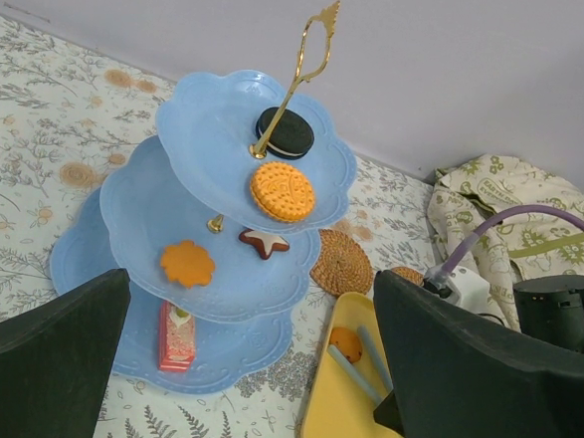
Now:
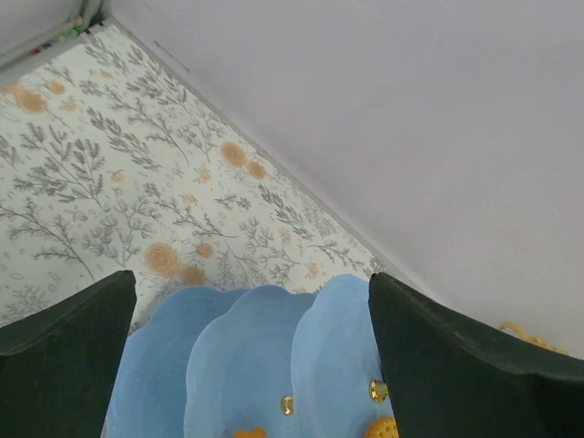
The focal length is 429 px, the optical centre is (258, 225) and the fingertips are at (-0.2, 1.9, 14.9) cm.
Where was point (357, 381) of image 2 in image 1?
[235, 148]
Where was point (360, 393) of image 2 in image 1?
[242, 156]
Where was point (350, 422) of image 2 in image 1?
[237, 174]
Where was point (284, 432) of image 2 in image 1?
[216, 243]
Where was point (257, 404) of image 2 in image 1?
[183, 230]
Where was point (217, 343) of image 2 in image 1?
[126, 193]
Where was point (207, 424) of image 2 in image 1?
[138, 251]
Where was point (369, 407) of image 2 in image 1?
[253, 162]
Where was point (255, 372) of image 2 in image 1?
[173, 207]
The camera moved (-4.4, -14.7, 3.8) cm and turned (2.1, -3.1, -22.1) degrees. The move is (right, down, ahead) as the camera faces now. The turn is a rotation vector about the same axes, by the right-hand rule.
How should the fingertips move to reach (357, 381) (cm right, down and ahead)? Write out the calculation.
Match in image 1: (235, 148)
Lens distortion: small
Corrected for the turn = (235, 148) rotated by (-2.1, 3.1, 22.1) degrees = (285, 165)
Parallax in y = 165 - 381 = -216 px
Pixels from centre = 165 - 225 = -60 px
Depth = (focal length · move down - pixels from centre · move ahead) / parallax = (429 · (-14.7) - (-60) · 3.8) / (-216) = (-6306.3 - (-228)) / (-216) = -6078.3 / (-216) = 28.1 cm
Right of the camera = (x - centre x) · depth / focal length = (357 - 258) · 28.1 / 429 = 6.5 cm
Down from the camera = (y - centre y) · depth / focal length = (381 - 225) · 28.1 / 429 = 10.2 cm
From the fingertips = (right, down, depth) - fingertips = (6.5, 10.2, 28.1) - (-0.2, 1.9, 14.9) = (6.7, 8.3, 13.2) cm
Is that point where the fingertips would close? no
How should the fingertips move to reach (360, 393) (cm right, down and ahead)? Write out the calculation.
Match in image 1: (242, 156)
Lens distortion: small
Corrected for the turn = (242, 156) rotated by (-2.1, 3.1, 22.1) degrees = (289, 175)
Parallax in y = 175 - 393 = -218 px
Pixels from centre = 175 - 225 = -50 px
Depth = (focal length · move down - pixels from centre · move ahead) / parallax = (429 · (-14.7) - (-50) · 3.8) / (-218) = (-6306.3 - (-190)) / (-218) = -6116.3 / (-218) = 28.1 cm
Right of the camera = (x - centre x) · depth / focal length = (360 - 258) · 28.1 / 429 = 6.7 cm
Down from the camera = (y - centre y) · depth / focal length = (393 - 225) · 28.1 / 429 = 11.0 cm
From the fingertips = (right, down, depth) - fingertips = (6.7, 11.0, 28.1) - (-0.2, 1.9, 14.9) = (6.9, 9.1, 13.2) cm
Is that point where the fingertips would close? no
